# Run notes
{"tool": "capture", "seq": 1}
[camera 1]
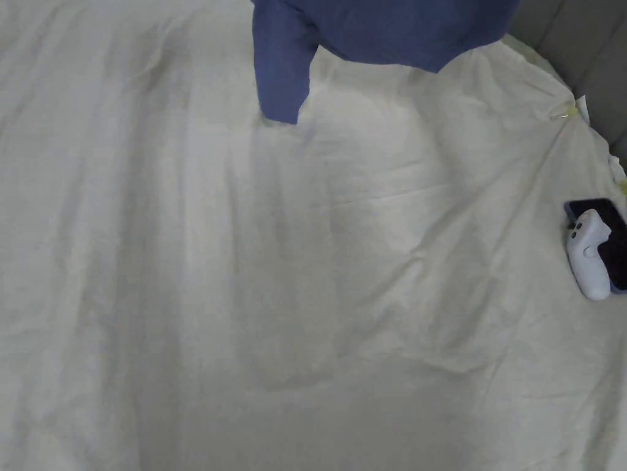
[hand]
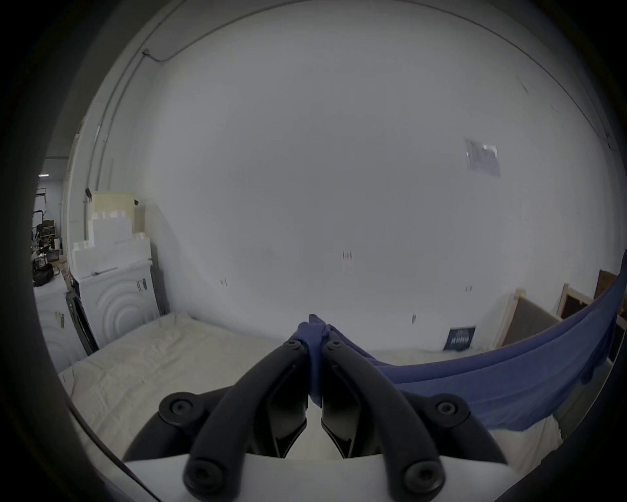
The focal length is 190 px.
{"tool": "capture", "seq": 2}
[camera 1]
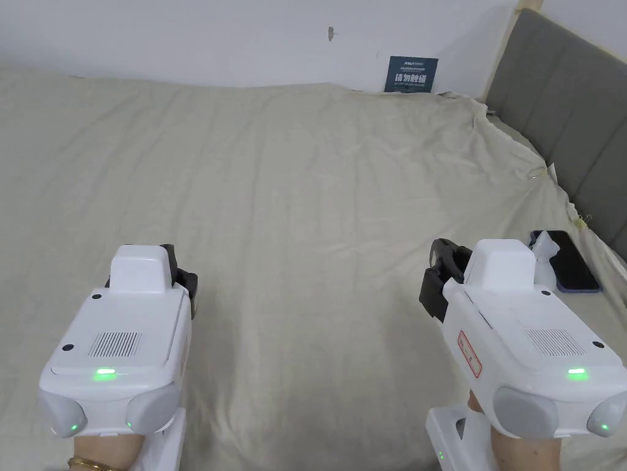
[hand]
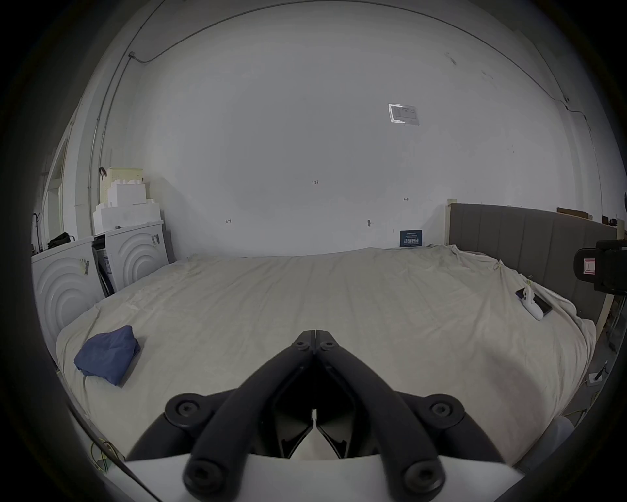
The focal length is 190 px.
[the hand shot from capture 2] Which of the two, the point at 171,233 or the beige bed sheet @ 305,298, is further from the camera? The farther one is the point at 171,233.
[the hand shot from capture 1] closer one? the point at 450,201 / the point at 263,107 The point at 450,201 is closer.
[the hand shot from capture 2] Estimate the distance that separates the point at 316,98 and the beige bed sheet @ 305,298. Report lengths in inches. 49.8 inches or so.
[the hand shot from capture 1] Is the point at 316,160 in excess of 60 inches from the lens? Nope
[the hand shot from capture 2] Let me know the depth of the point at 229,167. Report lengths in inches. Close to 44.7 inches.
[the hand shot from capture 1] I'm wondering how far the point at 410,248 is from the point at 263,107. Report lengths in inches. Just about 38.5 inches.
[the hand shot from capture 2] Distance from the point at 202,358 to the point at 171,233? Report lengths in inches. Somewhere around 56.4 inches.
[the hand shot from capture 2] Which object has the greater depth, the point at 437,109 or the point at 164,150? The point at 164,150.
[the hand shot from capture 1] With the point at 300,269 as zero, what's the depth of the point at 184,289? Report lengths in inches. The point at 184,289 sits 8.2 inches further back.
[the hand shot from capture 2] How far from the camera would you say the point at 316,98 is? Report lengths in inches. 38.7 inches, roughly.
